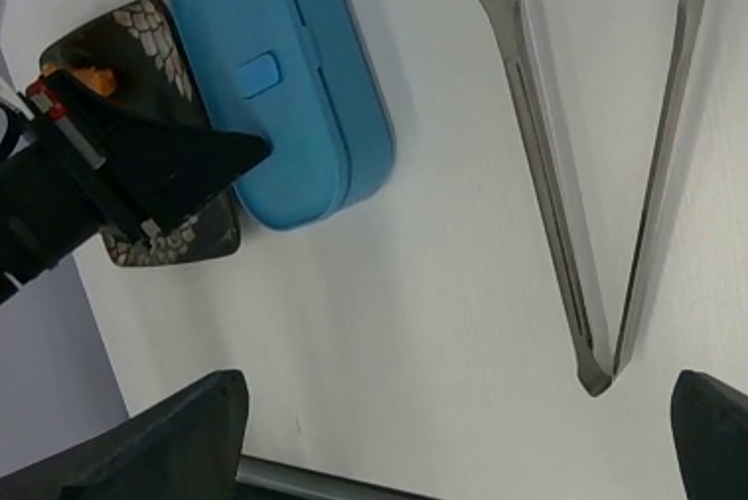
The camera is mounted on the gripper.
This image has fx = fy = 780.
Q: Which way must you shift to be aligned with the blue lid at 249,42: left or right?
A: left
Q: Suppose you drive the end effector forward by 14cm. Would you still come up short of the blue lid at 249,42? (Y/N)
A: Y
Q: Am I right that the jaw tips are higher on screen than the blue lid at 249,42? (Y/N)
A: N
